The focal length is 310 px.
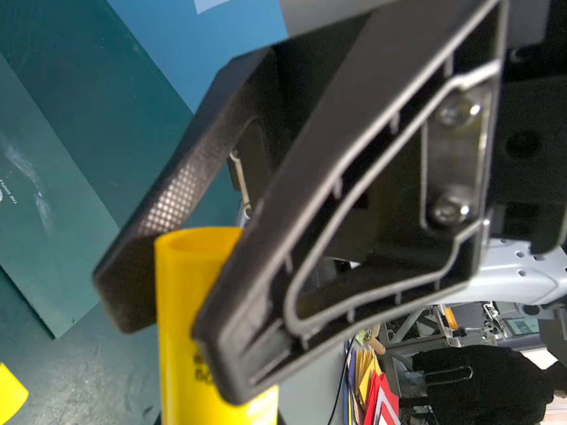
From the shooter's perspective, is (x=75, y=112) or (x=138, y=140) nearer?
(x=75, y=112)

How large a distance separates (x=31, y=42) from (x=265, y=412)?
0.362 m

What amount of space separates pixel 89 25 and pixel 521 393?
2.696 m

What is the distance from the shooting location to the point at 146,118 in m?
0.373

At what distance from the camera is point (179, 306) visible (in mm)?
58

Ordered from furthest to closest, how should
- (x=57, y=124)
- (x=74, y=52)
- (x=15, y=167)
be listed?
(x=74, y=52) → (x=57, y=124) → (x=15, y=167)

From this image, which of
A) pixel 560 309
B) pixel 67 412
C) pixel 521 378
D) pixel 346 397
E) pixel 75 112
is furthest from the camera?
pixel 521 378

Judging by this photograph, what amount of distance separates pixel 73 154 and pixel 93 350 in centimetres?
16.4

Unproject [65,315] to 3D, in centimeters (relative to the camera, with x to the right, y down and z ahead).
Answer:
(-16.1, 7.1, 19.9)

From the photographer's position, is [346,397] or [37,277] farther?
[346,397]

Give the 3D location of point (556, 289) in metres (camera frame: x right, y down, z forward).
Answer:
(0.210, 0.058, 0.294)

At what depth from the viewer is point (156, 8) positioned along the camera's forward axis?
423 mm

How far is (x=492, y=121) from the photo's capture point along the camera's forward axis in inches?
2.99

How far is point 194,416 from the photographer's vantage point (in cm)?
5.8

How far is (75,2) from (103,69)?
84 millimetres

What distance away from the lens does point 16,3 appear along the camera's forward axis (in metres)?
0.260

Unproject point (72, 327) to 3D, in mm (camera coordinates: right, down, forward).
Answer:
(-158, 81, 202)

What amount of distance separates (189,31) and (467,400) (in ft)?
8.381

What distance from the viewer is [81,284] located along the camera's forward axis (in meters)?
0.219

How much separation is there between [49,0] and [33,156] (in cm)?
19.5

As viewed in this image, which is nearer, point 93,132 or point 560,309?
point 93,132

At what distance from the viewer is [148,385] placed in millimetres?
242

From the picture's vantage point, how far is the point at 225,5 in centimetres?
44.6
